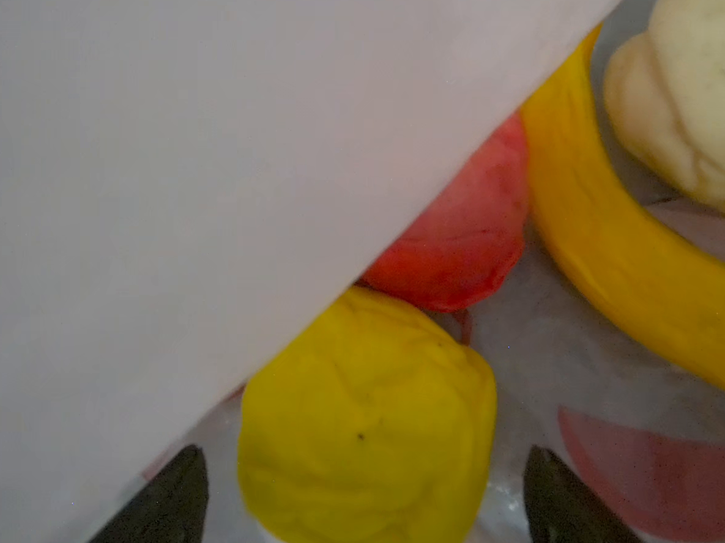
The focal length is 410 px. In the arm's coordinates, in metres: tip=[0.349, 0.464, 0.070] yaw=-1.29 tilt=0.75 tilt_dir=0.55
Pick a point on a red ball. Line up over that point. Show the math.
Red ball: pixel (461, 233)
Going straight down, the gripper lands at: (363, 465)
Gap right in the picture ~ 0.025 m
Gap up in the picture ~ 0.049 m
Picture right, in the arm's axes = (cos(yaw), sin(yaw)) = (cos(-1.29), sin(-1.29)) = (0.277, -0.961)
Picture up, in the arm's axes = (-sin(yaw), cos(yaw)) = (0.961, 0.277)
Move = gap right * picture right + gap up * picture up = 0.025 * (0.277, -0.961) + 0.049 * (0.961, 0.277) = (0.054, -0.010) m
New position = tip + move = (0.349, 0.464) + (0.054, -0.010) = (0.403, 0.454) m
Length of the move = sqrt(0.054**2 + (-0.010)**2) = 0.055 m
Lined up already (within 0.02 m)? 0.055 >= 0.02, so no
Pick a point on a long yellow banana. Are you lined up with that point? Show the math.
Long yellow banana: pixel (697, 321)
Going straight down, the gripper lands at: (363, 465)
Gap right in the picture ~ 0.084 m
Gap up in the picture ~ 0.030 m
Picture right, in the arm's axes = (cos(yaw), sin(yaw)) = (cos(-1.29), sin(-1.29)) = (0.277, -0.961)
Picture up, in the arm's axes = (-sin(yaw), cos(yaw)) = (0.961, 0.277)
Move = gap right * picture right + gap up * picture up = 0.084 * (0.277, -0.961) + 0.030 * (0.961, 0.277) = (0.052, -0.072) m
New position = tip + move = (0.349, 0.464) + (0.052, -0.072) = (0.401, 0.392) m
Length of the move = sqrt(0.052**2 + (-0.072)**2) = 0.089 m
Lined up (within 0.02 m)? 0.089 >= 0.02, so no
